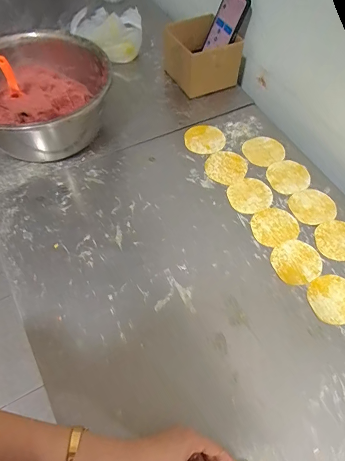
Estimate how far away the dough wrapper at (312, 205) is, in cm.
63.0
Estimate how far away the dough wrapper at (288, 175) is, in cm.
66.7
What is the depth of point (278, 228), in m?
0.604
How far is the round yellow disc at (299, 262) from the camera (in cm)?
57.0
